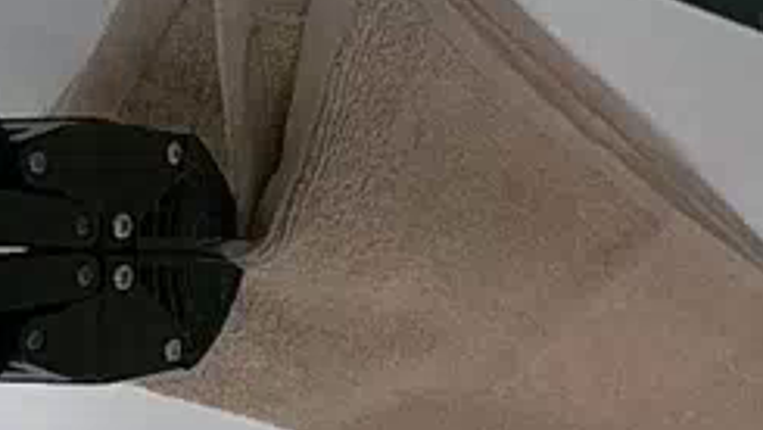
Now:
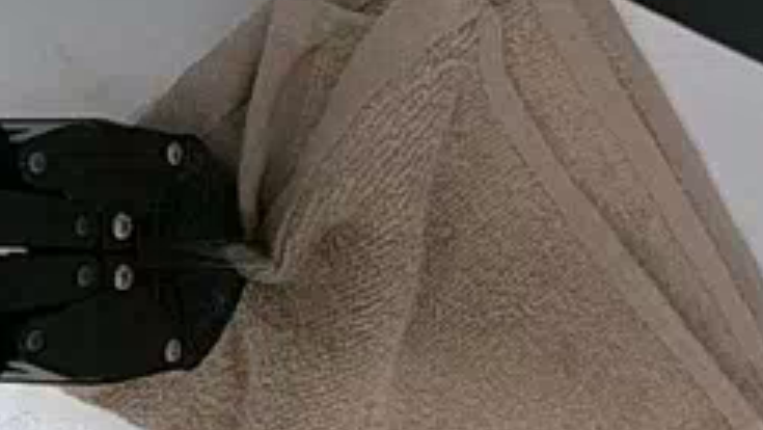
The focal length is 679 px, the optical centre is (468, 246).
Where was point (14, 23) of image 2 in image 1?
[68, 3]
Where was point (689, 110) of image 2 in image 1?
[592, 28]
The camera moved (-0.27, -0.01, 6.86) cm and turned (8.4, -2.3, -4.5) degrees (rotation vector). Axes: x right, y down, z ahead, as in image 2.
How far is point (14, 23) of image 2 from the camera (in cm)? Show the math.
Match in image 1: (68, 3)
Lens distortion: small
With the camera's turn undone = (68, 3) rotated by (-8.4, 2.3, 4.5) degrees = (135, 87)
Disparity in x = 135 - 14 = 121 px
Pixels from centre = 135 - 468 = -333 px
Depth = (focal length × move right - pixels from centre × move ahead) / disparity = (679 × (-0.27) - (-333) × 6.86) / 121 = (-183.33 - (-2284.38)) / 121 = 2101.05 / 121 = 17.4 cm
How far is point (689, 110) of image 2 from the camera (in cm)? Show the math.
Match in image 1: (592, 28)
Lens distortion: small
With the camera's turn undone = (592, 28) rotated by (-8.4, 2.3, 4.5) degrees = (628, 143)
Disparity in x = 628 - 689 = -61 px
Pixels from centre = 628 - 468 = 160 px
Depth = (focal length × move right - pixels from centre × move ahead) / disparity = (679 × (-0.27) - 160 × 6.86) / (-61) = (-183.33 - 1097.6) / (-61) = -1280.93 / (-61) = 21.0 cm
